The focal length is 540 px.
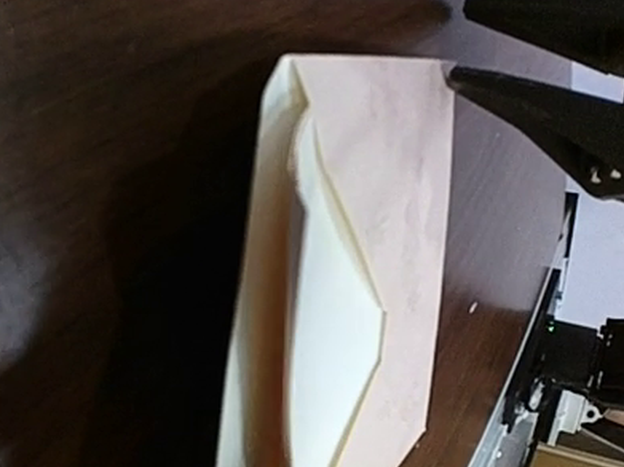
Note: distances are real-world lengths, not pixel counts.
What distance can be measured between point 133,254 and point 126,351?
0.016 m

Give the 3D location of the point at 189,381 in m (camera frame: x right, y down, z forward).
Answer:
(-0.022, 0.027, 0.095)

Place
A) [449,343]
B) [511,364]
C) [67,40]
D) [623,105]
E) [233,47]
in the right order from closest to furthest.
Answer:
[67,40]
[233,47]
[623,105]
[449,343]
[511,364]

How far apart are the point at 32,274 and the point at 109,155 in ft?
0.066

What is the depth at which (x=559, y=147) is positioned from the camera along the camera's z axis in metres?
0.179

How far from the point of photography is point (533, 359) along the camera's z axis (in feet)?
1.641

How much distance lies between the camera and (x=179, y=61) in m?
0.079

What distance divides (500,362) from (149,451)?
0.342 metres

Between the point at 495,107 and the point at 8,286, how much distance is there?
0.515ft

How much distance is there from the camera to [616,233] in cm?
63.7

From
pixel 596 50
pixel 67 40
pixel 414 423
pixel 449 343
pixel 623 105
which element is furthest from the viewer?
pixel 449 343

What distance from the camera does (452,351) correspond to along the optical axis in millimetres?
249

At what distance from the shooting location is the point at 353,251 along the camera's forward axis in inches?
5.06

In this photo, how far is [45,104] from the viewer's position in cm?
6.1

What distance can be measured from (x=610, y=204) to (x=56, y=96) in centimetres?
70.2

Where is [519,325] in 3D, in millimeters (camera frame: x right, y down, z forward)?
(179, 80, 436)

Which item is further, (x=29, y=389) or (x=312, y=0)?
(x=312, y=0)

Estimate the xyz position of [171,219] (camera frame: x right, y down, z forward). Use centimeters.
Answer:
(-2.3, -0.2, 8.4)

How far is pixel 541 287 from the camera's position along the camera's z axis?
1.708 ft

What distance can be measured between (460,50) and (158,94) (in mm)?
143

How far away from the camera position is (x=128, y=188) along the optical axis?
7.6 cm

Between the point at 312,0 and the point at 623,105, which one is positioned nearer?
the point at 312,0

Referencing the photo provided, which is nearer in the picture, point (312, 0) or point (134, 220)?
point (134, 220)
